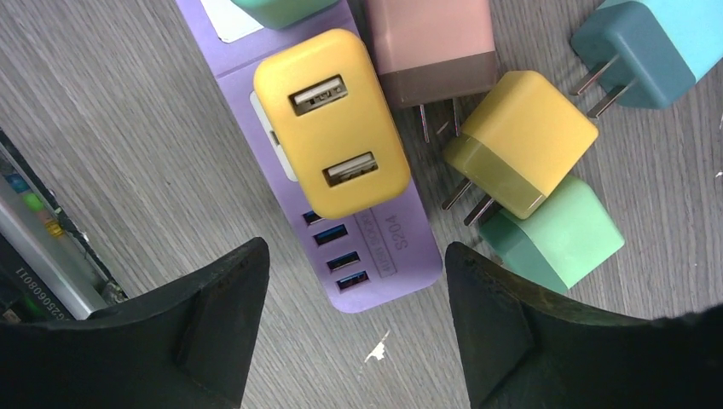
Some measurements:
**Which is the closer one to the gripper tips, the purple power strip at (x=397, y=267) or the teal plug at (x=551, y=246)?
a. the teal plug
b. the purple power strip**
b

**Relative to the gripper, how far over to the left or right is the yellow plug at (x=317, y=89)?**
Left: 0.7 cm.

**What's the range from the camera to the yellow plug at (x=317, y=89)?
a. 7.9 cm
b. 3.4 cm
c. 12.1 cm
d. 5.2 cm**
a

